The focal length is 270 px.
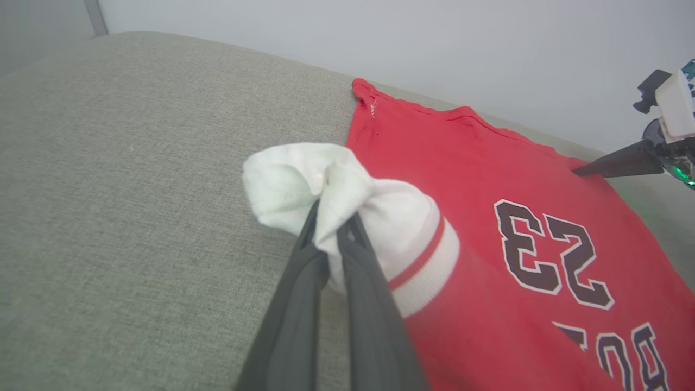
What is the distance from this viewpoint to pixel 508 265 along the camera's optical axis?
19.0 cm

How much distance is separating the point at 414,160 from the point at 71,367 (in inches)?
10.03

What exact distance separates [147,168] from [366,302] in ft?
0.63

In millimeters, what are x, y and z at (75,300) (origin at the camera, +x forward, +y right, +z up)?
(125, -134, -56)

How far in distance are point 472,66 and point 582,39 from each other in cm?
19.2

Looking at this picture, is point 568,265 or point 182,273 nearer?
point 182,273

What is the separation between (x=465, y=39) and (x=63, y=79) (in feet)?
1.89

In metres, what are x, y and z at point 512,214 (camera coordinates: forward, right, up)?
(0.228, 0.144, -0.024)

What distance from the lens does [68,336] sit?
115 millimetres

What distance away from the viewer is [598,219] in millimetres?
259

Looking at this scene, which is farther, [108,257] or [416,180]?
[416,180]

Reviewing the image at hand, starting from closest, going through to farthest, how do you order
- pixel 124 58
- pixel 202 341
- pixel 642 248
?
pixel 202 341, pixel 642 248, pixel 124 58

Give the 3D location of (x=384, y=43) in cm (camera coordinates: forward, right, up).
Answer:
(50.7, 7.4, 27.5)

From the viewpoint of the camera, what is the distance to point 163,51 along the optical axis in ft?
1.03

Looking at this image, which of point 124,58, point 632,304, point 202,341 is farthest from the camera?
point 124,58

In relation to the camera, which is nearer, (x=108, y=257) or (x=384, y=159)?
(x=108, y=257)

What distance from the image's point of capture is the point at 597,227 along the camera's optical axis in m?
0.25

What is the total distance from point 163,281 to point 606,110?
0.79m

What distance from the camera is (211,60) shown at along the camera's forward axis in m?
0.32

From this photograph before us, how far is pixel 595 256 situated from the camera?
8.61 inches

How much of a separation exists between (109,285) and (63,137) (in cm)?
13.8

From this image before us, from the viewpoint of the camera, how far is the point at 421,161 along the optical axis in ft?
0.82

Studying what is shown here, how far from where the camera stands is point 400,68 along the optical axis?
536mm
